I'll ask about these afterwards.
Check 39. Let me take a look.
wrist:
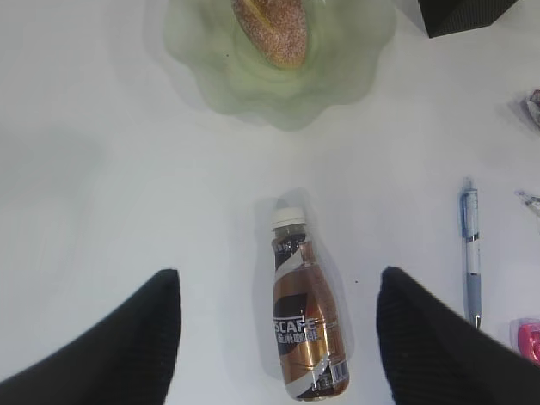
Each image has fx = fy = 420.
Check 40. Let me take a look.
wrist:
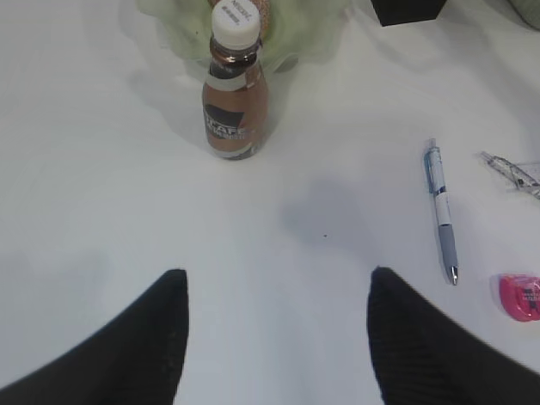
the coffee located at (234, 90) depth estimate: 319 mm.
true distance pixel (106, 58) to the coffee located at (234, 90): 206 mm.
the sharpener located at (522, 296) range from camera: 374 mm.
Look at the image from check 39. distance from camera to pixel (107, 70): 439 mm.
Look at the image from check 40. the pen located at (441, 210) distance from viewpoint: 408 mm.
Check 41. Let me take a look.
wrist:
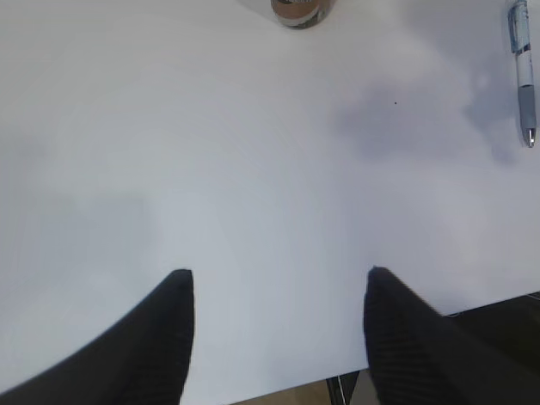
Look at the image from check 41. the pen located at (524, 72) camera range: 378 mm.
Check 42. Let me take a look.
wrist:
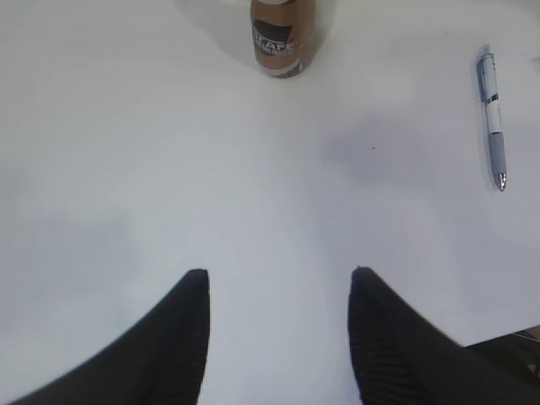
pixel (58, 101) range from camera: 430 mm.
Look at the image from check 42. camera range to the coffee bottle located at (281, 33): 350 mm.
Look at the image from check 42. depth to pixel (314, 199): 402 mm.
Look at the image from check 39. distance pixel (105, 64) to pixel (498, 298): 465 mm.
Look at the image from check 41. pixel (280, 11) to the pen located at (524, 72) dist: 225 mm.
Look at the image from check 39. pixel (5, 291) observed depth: 414 mm.
